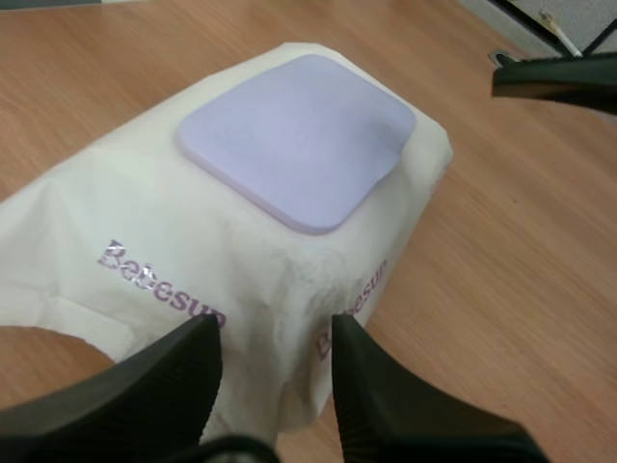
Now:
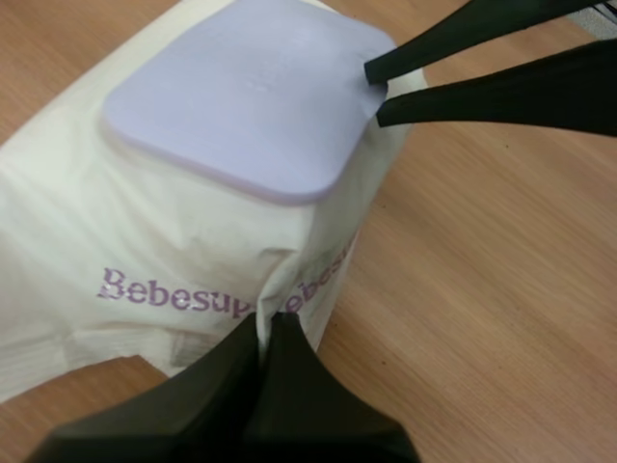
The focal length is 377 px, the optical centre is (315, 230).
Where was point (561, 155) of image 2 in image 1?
[566, 214]
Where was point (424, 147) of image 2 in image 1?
[440, 198]
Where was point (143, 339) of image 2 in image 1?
moved
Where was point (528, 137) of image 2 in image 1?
[536, 195]
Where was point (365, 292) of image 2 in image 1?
[383, 325]
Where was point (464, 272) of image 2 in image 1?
[472, 314]
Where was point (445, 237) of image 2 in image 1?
[457, 281]
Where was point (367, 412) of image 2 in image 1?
on the gripper
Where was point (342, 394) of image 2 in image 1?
on the gripper
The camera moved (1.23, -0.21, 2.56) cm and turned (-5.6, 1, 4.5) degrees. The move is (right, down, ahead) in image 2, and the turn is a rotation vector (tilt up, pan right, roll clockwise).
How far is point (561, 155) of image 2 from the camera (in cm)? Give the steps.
In image 1: (566, 214)
Lens distortion: small
Corrected for the turn = (566, 214) rotated by (5.6, -1, -4.5) degrees = (556, 158)
Disparity in x = 556 - 561 = -5 px, too small to triangulate
Estimated depth ≈ 33.0 cm
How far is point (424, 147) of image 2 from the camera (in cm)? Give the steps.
In image 1: (440, 198)
Lens distortion: small
Corrected for the turn = (440, 198) rotated by (5.6, -1, -4.5) degrees = (430, 151)
Disparity in x = 430 - 424 = 6 px, too small to triangulate
Estimated depth ≈ 26.9 cm
